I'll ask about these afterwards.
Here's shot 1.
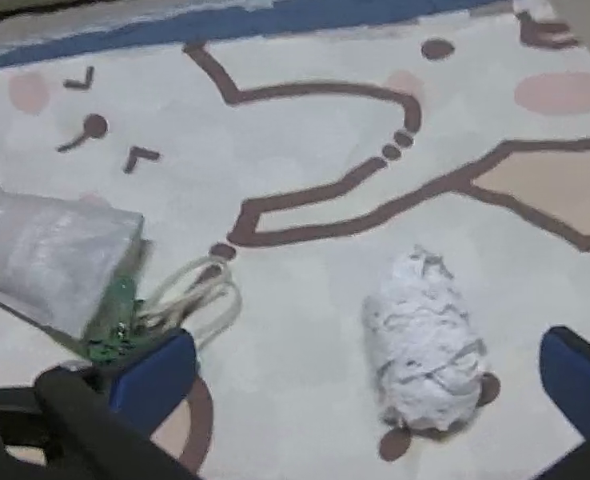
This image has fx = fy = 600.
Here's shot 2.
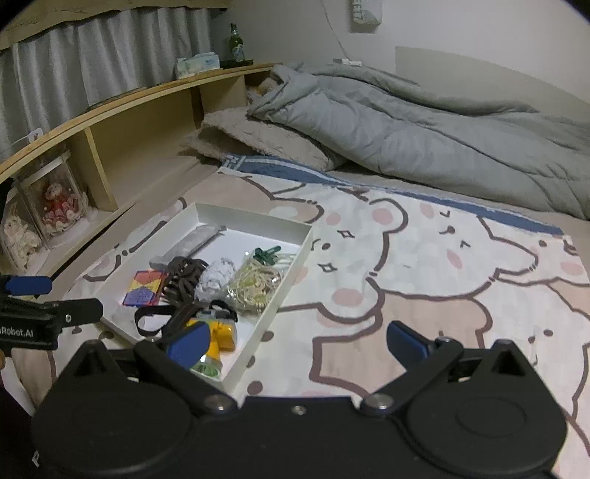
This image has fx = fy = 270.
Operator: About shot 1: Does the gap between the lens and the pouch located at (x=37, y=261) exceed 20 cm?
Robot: yes
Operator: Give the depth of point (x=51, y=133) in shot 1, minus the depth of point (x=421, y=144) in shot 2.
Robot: -30.4 cm
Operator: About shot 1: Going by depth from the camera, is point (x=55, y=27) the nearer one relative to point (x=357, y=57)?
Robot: no
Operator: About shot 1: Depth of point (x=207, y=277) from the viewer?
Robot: 30.9 cm
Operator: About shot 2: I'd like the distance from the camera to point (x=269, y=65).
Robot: 105.2 cm
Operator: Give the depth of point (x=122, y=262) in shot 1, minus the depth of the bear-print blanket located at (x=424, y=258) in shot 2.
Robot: -16.6 cm
